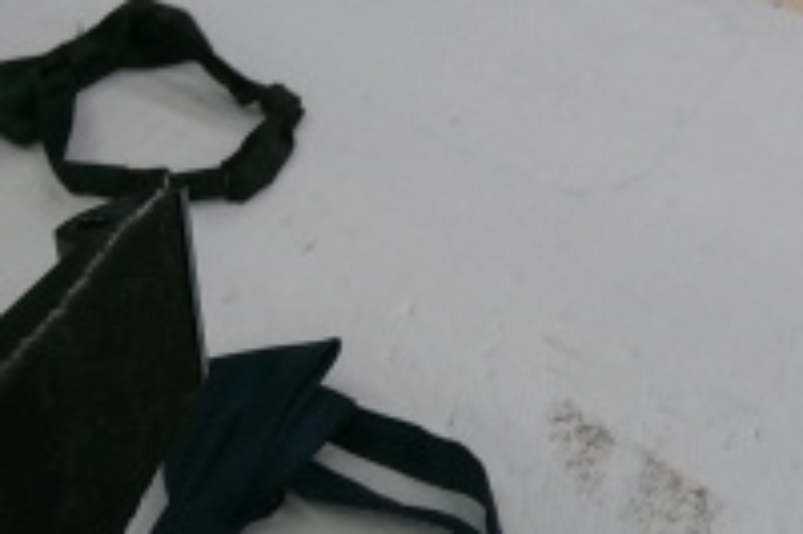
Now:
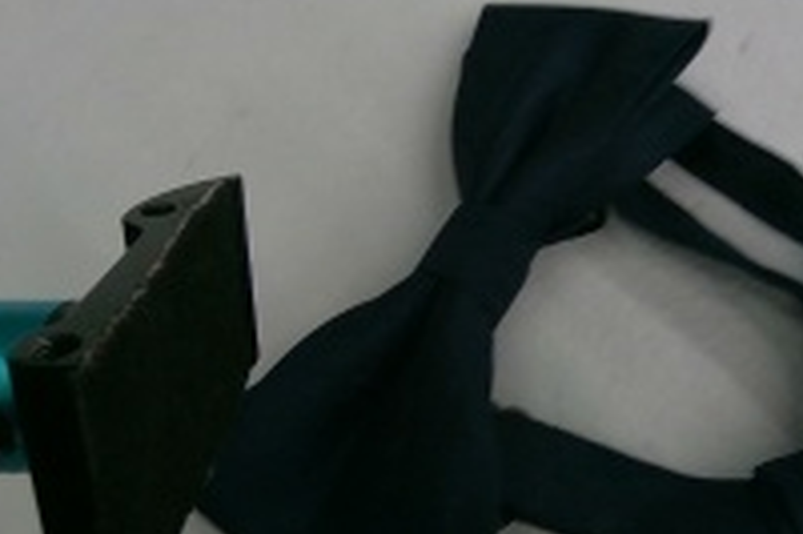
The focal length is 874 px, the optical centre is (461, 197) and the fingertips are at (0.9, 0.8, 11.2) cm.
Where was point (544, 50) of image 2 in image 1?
[230, 382]
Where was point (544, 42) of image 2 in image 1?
[231, 377]
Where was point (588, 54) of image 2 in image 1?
[259, 377]
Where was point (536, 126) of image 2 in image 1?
[228, 442]
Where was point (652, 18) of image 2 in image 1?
[306, 344]
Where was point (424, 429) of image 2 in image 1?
out of view
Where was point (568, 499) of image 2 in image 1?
out of view
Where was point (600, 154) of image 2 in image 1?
[268, 446]
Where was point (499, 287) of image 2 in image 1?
out of view
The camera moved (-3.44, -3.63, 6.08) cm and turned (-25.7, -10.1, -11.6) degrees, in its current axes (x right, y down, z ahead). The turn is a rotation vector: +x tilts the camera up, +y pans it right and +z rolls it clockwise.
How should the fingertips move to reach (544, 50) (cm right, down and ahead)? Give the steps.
In image 1: (230, 382)
Lens distortion: small
Corrected for the turn = (230, 382) rotated by (25.7, 10.1, 11.6) degrees = (396, -49)
Disparity in x = 396 - 544 = -148 px
Pixels from centre = 396 - 461 = -65 px
Depth = (focal length × move right - pixels from centre × move ahead) / disparity = (874 × (-3.44) - (-65) × 6.08) / (-148) = (-3006.56 - (-395.2)) / (-148) = -2611.36 / (-148) = 17.6 cm
Right of the camera = (x - centre x) × depth / focal length = (544 - 461) × 17.6 / 874 = 1.7 cm
Down from the camera = (y - centre y) × depth / focal length = (50 - 197) × 17.6 / 874 = -3.0 cm
From the fingertips = (right, down, depth) - fingertips = (1.7, -3.0, 17.6) - (0.9, 0.8, 11.2) = (0.8, -3.8, 6.4) cm
Would the fingertips close on that exact spot? no
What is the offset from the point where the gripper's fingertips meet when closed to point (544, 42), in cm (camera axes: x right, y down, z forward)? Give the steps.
In image 1: (231, 377)
Lens distortion: small
Corrected for the turn = (231, 377) rotated by (25.7, 10.1, 11.6) degrees = (398, -54)
Disparity in x = 398 - 544 = -146 px
Pixels from centre = 398 - 461 = -63 px
Depth = (focal length × move right - pixels from centre × move ahead) / disparity = (874 × (-3.44) - (-63) × 6.08) / (-146) = (-3006.56 - (-383.04)) / (-146) = -2623.52 / (-146) = 18.0 cm
Right of the camera = (x - centre x) × depth / focal length = (544 - 461) × 18.0 / 874 = 1.7 cm
Down from the camera = (y - centre y) × depth / focal length = (42 - 197) × 18.0 / 874 = -3.2 cm
From the fingertips = (right, down, depth) - fingertips = (1.7, -3.2, 18.0) - (0.9, 0.8, 11.2) = (0.8, -4.0, 6.8) cm
Would the fingertips close on that exact spot? no
